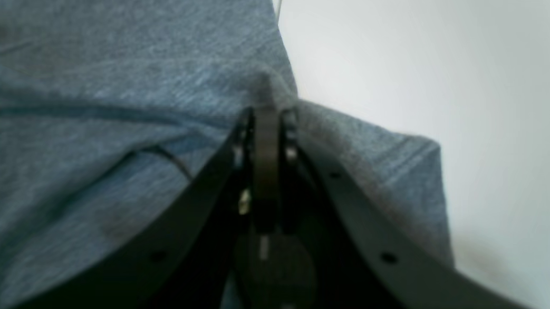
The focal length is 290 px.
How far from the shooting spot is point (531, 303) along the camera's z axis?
13.5 cm

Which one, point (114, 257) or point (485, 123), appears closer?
point (114, 257)

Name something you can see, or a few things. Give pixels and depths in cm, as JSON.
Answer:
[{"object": "t-shirt", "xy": [93, 95], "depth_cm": 13.9}]

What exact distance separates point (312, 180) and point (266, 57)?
8.1 centimetres

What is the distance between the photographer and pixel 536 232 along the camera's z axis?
137 millimetres

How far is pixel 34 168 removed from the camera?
0.479 ft

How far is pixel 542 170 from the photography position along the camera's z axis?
13.8 centimetres

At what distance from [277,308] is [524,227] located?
0.12m

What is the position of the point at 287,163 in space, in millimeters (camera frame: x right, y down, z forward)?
(4, 3, 95)

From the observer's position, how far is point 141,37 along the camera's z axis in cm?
14.7

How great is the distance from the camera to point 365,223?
0.219 feet

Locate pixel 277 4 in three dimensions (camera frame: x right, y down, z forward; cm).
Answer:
(0.1, -8.1, 15.5)

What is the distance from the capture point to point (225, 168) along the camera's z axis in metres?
0.09

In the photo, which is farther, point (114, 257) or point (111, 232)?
point (111, 232)

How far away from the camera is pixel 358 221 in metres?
0.07

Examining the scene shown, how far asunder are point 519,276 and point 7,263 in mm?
250

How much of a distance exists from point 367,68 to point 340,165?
0.08 metres
